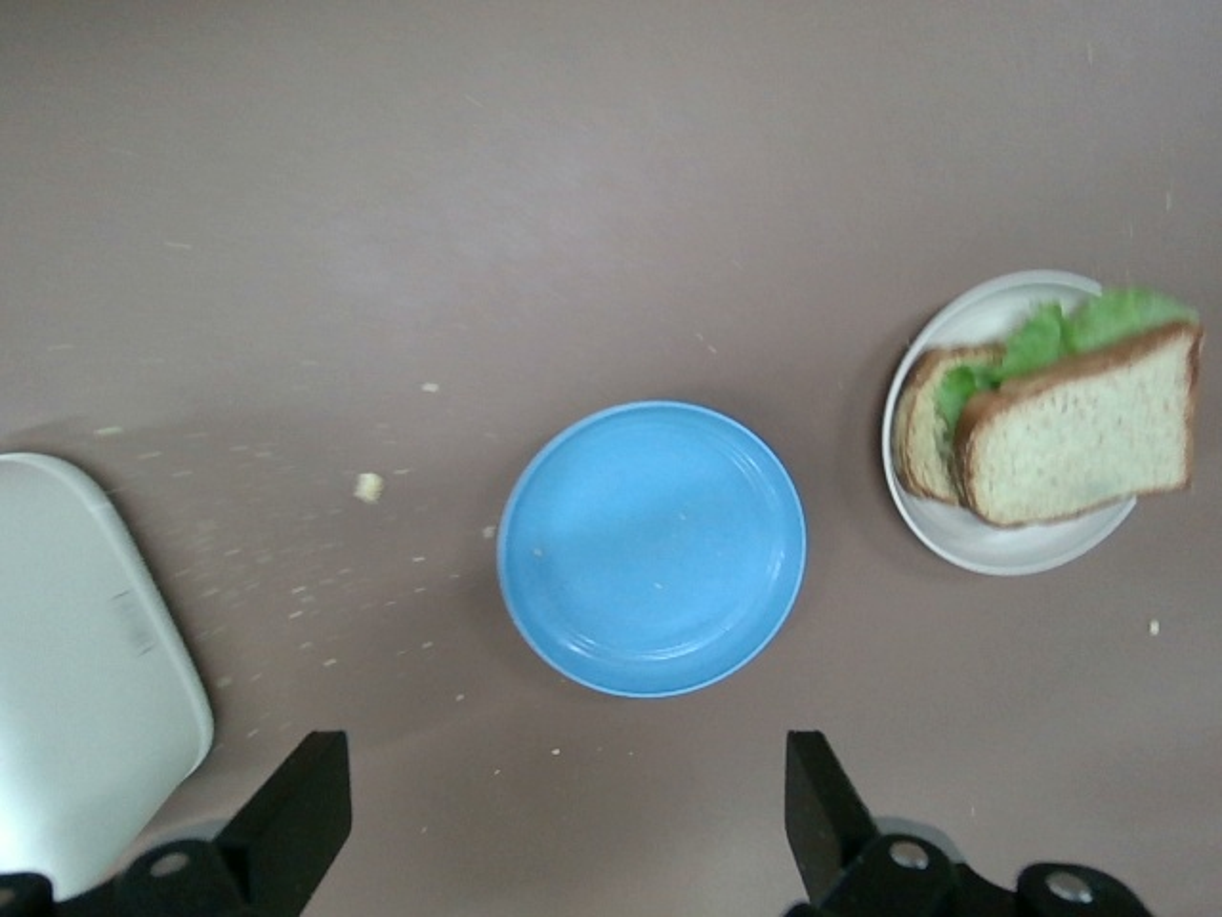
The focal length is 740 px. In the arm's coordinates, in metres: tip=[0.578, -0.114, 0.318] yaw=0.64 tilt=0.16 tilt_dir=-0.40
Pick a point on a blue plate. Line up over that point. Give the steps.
Blue plate: pixel (652, 547)
Going straight down, the gripper lands at: (560, 456)
Gap right in the picture ≈ 0.059 m
Gap up in the picture ≈ -0.065 m
Picture right, in the arm's axes = (cos(yaw), sin(yaw)) = (cos(0.64), sin(0.64)) = (0.802, 0.597)
Picture up, in the arm's axes = (-sin(yaw), cos(yaw)) = (-0.597, 0.802)
Move = gap right × picture right + gap up × picture up = 0.059 × (0.802, 0.597) + (-0.065) × (-0.597, 0.802) = (0.086, -0.017) m
Target = tip + move = (0.578, -0.114) + (0.086, -0.017) = (0.664, -0.131) m
Length of the move = √(0.086² + (-0.017)²) = 0.088 m
Already lined up (within 0.02 m)? 0.088 ≥ 0.02, so no
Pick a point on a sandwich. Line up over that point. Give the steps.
Sandwich: pixel (1072, 428)
Going straight down, the gripper lands at: (560, 456)
Gap right in the picture ≈ 0.305 m
Gap up in the picture ≈ 0.017 m
Picture right, in the arm's axes = (cos(yaw), sin(yaw)) = (cos(0.64), sin(0.64)) = (0.802, 0.597)
Picture up, in the arm's axes = (-sin(yaw), cos(yaw)) = (-0.597, 0.802)
Move = gap right × picture right + gap up × picture up = 0.305 × (0.802, 0.597) + 0.017 × (-0.597, 0.802) = (0.234, 0.196) m
Target = tip + move = (0.578, -0.114) + (0.234, 0.196) = (0.812, 0.082) m
Length of the move = √(0.234² + 0.196²) = 0.305 m
Already lined up (within 0.02 m)? 0.305 ≥ 0.02, so no
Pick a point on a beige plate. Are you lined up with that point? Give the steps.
Beige plate: pixel (991, 554)
Going straight down, the gripper lands at: (560, 456)
Gap right in the picture ≈ 0.295 m
Gap up in the picture ≈ -0.080 m
Picture right, in the arm's axes = (cos(yaw), sin(yaw)) = (cos(0.64), sin(0.64)) = (0.802, 0.597)
Picture up, in the arm's axes = (-sin(yaw), cos(yaw)) = (-0.597, 0.802)
Move = gap right × picture right + gap up × picture up = 0.295 × (0.802, 0.597) + (-0.080) × (-0.597, 0.802) = (0.284, 0.112) m
Target = tip + move = (0.578, -0.114) + (0.284, 0.112) = (0.862, -0.002) m
Length of the move = √(0.284² + 0.112²) = 0.305 m
Lined up (within 0.02 m)? 0.305 ≥ 0.02, so no
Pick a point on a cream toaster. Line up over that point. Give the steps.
Cream toaster: pixel (75, 650)
Going straight down, the gripper lands at: (560, 456)
Gap right in the picture ≈ -0.254 m
Gap up in the picture ≈ -0.076 m
Picture right, in the arm's axes = (cos(yaw), sin(yaw)) = (cos(0.64), sin(0.64)) = (0.802, 0.597)
Picture up, in the arm's axes = (-sin(yaw), cos(yaw)) = (-0.597, 0.802)
Move = gap right × picture right + gap up × picture up = -0.254 × (0.802, 0.597) + (-0.076) × (-0.597, 0.802) = (-0.158, -0.213) m
Target = tip + move = (0.578, -0.114) + (-0.158, -0.213) = (0.420, -0.327) m
Length of the move = √((-0.158)² + (-0.213)²) = 0.265 m
Already lined up (within 0.02 m)? 0.265 ≥ 0.02, so no
